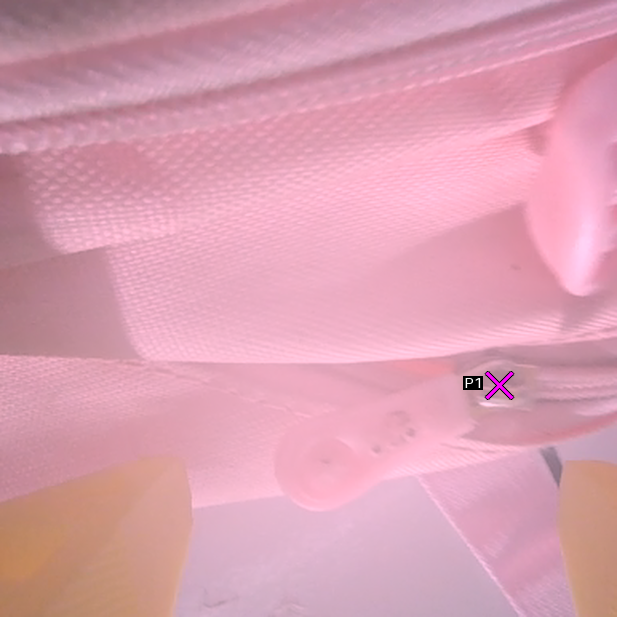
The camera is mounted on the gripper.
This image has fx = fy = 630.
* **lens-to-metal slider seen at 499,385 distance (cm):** 10
